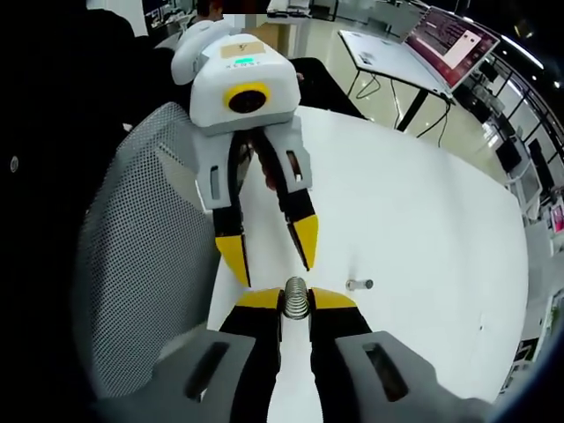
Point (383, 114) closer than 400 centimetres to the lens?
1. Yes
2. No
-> 1.
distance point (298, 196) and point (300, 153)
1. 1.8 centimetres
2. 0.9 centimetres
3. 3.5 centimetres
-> 3.
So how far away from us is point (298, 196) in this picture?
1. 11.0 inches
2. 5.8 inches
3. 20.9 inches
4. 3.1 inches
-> 2.
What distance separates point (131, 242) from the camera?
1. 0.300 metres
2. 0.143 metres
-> 2.
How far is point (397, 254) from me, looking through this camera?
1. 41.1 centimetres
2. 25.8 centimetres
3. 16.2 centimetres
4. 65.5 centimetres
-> 2.
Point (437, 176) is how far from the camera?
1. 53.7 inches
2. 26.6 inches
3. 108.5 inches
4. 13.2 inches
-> 4.
